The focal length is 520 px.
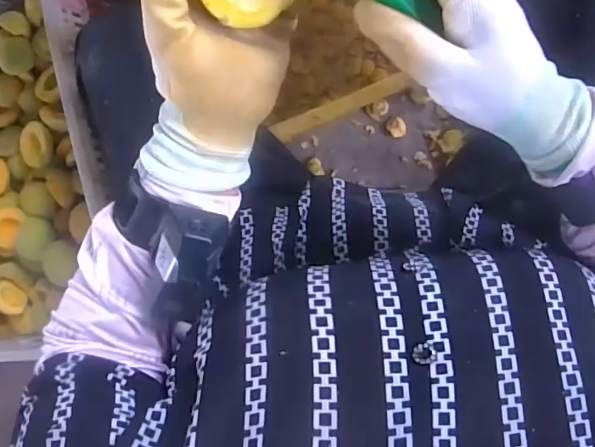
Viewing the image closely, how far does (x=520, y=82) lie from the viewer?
229 millimetres

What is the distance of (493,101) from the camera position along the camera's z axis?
0.769 feet

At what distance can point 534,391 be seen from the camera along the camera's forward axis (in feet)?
0.716

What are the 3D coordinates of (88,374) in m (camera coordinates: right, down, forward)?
(-0.114, 0.091, 0.272)

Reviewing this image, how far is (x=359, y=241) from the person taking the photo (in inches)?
15.02

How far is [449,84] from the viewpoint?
9.14 inches

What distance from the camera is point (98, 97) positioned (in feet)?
1.440

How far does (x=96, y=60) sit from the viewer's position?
428 mm

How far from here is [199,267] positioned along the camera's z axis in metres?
0.268

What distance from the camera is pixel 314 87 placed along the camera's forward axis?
0.783 m
